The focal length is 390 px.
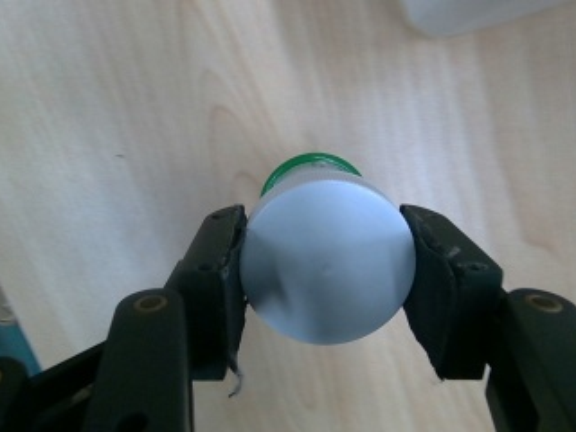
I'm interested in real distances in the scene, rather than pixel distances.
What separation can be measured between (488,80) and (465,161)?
0.113 feet

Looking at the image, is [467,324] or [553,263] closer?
[467,324]

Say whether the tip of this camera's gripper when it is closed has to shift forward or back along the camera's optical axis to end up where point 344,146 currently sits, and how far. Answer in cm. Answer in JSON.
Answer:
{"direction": "forward", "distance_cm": 5.6}

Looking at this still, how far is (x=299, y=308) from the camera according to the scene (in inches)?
3.52

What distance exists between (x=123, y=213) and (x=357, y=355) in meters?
0.130

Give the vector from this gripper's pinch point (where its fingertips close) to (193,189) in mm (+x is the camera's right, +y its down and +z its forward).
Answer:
(-51, -18, 61)

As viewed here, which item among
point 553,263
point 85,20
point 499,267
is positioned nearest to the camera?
point 499,267

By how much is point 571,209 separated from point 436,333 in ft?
0.461

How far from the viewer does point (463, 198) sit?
0.569ft

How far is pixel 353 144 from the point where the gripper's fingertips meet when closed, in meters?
0.069

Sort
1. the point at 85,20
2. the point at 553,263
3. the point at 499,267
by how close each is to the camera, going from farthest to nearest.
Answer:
1. the point at 553,263
2. the point at 85,20
3. the point at 499,267

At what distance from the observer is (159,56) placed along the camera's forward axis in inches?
6.29

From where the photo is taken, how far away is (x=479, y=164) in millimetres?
170

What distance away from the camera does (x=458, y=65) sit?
16.0 cm

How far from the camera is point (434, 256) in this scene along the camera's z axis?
7.9 cm

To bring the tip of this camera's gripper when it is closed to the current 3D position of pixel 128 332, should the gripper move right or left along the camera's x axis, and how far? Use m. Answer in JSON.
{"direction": "left", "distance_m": 0.035}

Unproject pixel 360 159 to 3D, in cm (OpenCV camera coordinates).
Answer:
(3.2, -2.5, 16.9)

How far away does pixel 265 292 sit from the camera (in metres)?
0.089

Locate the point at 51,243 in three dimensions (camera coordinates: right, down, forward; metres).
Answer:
(-0.108, 0.013, 0.179)

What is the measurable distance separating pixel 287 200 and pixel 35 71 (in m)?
0.141

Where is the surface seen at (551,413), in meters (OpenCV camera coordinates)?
(0.034, 0.026, 0.050)

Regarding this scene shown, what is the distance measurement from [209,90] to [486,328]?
0.135 meters

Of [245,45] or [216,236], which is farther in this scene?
[245,45]

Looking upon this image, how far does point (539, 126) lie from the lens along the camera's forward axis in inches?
6.54

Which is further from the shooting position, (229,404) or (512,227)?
(229,404)

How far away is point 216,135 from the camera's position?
0.549 ft

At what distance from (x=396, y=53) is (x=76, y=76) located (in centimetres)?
13.3
